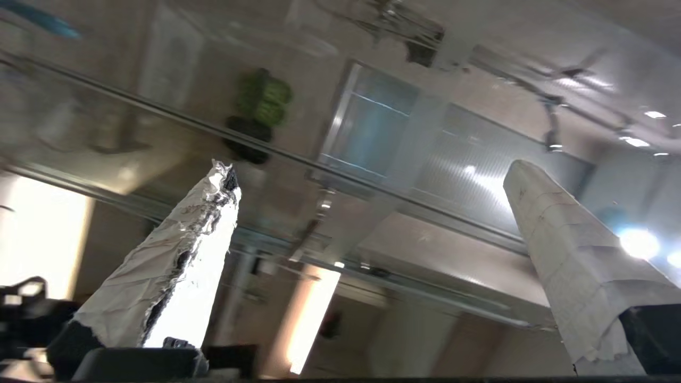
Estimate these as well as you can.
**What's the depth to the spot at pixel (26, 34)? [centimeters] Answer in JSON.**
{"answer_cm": 64.8}

